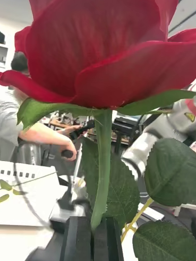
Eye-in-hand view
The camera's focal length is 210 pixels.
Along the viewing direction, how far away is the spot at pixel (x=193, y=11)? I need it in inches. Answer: Estimated at 129.2 in.
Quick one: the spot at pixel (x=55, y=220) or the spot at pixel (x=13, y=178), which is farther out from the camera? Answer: The spot at pixel (x=13, y=178) is further.
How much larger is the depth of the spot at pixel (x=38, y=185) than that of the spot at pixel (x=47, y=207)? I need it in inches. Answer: Estimated 4.9 in.
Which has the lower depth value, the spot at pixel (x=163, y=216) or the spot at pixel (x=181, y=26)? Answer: The spot at pixel (x=163, y=216) is closest.
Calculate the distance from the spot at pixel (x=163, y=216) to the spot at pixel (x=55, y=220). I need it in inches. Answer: The distance is about 96.2 in.
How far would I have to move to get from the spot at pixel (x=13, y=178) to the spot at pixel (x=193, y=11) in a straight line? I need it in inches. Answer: Straight line: 147.3 in.
